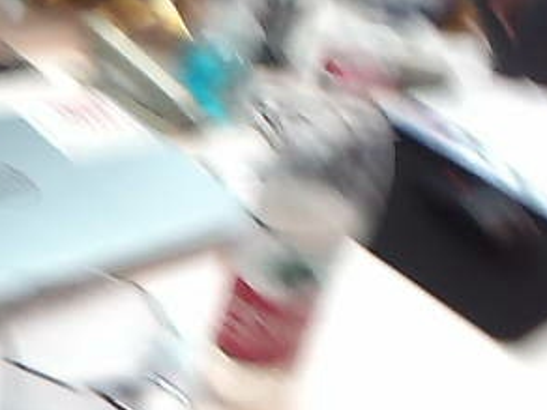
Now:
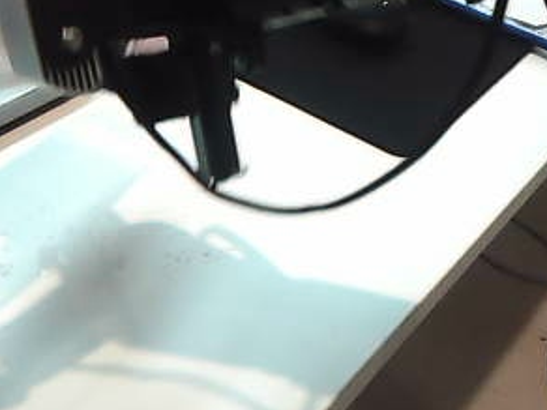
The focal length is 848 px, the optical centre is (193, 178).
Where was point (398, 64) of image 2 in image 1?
[520, 277]
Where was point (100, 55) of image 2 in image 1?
moved
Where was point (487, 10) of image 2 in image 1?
out of view
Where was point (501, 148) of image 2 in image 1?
out of view
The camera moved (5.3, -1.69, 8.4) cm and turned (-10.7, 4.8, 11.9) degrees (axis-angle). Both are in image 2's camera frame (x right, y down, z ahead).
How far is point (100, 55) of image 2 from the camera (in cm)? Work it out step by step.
Same point in image 1: it moved, so can't triangulate
Estimated depth ≈ 29.6 cm
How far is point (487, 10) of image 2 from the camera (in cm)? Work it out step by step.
Same point in image 1: out of view, so can't triangulate
Estimated depth ≈ 66.8 cm
